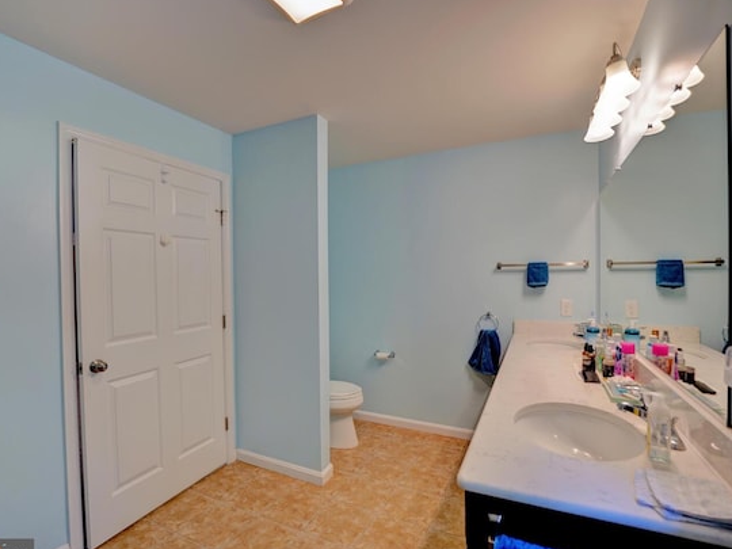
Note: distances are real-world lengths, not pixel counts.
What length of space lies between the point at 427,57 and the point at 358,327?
7.13 ft

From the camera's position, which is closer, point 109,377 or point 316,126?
point 109,377

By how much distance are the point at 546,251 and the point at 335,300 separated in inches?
71.4

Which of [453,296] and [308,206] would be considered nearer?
[308,206]

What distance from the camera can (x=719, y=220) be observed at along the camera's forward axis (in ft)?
2.93

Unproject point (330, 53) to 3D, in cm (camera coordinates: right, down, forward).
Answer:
(-16, -99, 160)

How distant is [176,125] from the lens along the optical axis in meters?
2.17

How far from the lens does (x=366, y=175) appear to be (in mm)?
3126

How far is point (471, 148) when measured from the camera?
273 cm

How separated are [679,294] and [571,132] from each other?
1686 millimetres

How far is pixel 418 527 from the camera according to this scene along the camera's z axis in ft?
5.81

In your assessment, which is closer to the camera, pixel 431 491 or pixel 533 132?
pixel 431 491

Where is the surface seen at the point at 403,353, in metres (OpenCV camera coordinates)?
(0.32, 0.67, 2.98)

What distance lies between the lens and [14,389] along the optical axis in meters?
1.50

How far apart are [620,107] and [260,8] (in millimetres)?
1421

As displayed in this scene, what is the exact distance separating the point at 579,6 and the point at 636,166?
68 cm

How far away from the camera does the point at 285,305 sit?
231cm

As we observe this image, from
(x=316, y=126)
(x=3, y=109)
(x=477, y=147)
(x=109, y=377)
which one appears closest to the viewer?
(x=3, y=109)

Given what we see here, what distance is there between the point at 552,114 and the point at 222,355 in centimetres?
265

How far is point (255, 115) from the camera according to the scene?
2213 millimetres

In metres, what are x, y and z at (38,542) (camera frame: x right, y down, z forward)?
(-1.41, 1.16, 1.54)

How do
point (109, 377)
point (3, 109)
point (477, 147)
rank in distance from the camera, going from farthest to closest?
1. point (477, 147)
2. point (109, 377)
3. point (3, 109)

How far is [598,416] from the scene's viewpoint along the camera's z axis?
116 cm
